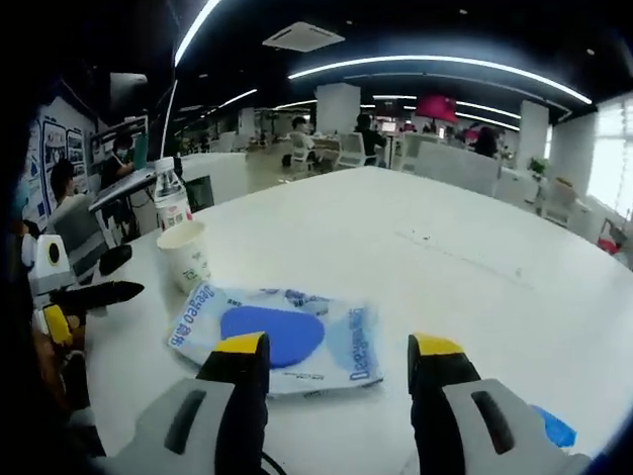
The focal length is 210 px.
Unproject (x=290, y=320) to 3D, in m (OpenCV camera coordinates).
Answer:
(-0.027, 0.085, 0.207)

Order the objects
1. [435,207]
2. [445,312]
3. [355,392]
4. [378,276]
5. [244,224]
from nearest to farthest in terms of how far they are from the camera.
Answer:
1. [355,392]
2. [445,312]
3. [378,276]
4. [244,224]
5. [435,207]

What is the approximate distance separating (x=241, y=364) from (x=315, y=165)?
3.80 m

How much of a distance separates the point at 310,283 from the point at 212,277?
0.15m

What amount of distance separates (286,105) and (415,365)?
551.8cm

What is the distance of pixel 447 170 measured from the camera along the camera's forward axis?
966mm

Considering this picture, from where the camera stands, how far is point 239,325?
19.5 cm

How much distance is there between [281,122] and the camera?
182.89 inches

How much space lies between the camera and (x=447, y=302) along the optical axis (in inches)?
8.98

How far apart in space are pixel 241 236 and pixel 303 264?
15.8 cm

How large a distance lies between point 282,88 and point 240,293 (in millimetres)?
5485

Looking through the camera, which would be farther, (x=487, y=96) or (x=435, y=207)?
(x=487, y=96)

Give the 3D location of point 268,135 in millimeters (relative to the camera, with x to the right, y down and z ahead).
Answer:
(-1214, -2478, 4749)

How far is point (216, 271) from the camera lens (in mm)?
303

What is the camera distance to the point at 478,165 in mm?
844

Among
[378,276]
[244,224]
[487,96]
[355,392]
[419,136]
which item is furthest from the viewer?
[487,96]

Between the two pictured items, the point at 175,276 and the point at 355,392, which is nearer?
the point at 355,392

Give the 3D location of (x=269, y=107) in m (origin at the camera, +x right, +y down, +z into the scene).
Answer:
(-1.206, -3.148, 4.444)

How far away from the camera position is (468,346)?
0.17 meters

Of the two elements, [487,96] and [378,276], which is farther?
[487,96]

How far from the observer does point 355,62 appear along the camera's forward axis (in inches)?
124.89

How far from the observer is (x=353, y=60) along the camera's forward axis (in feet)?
10.24

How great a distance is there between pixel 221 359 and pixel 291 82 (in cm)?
563.2
